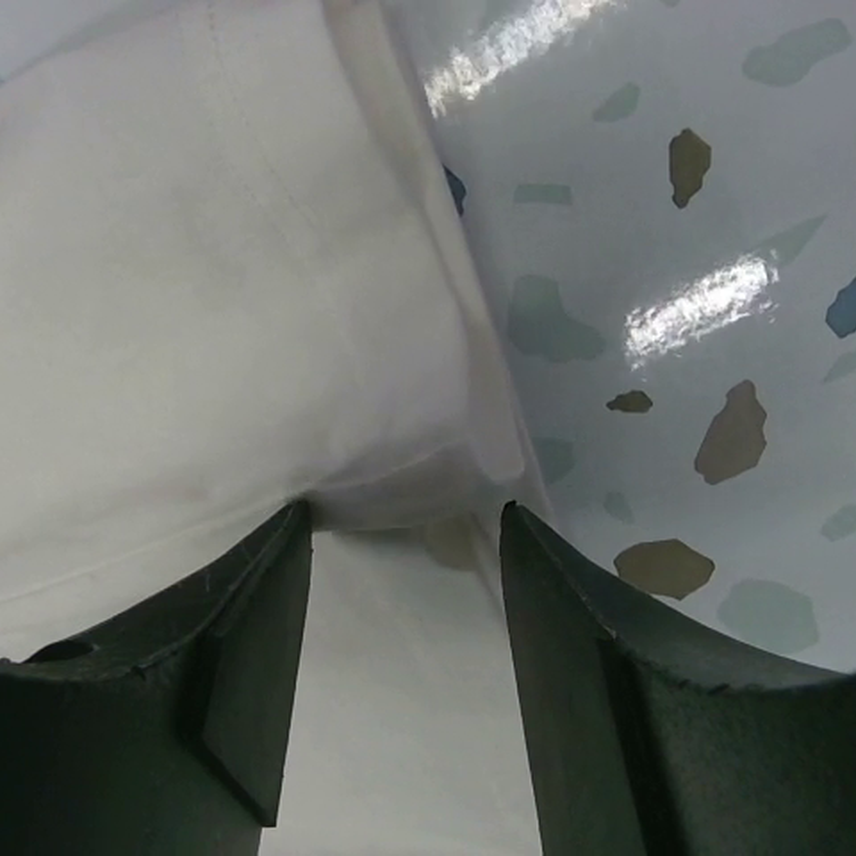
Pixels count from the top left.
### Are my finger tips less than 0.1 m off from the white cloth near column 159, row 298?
Yes

